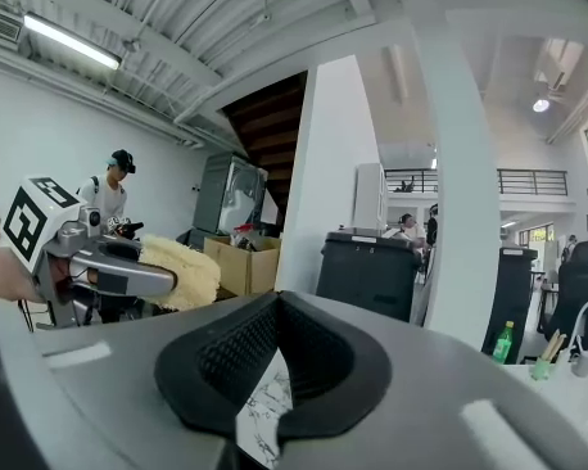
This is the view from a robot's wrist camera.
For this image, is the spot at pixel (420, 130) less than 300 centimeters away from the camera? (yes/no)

no

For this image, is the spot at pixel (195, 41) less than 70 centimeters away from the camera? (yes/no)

no

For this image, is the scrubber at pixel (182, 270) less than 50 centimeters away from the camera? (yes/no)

yes

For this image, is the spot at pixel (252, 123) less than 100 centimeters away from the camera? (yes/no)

no

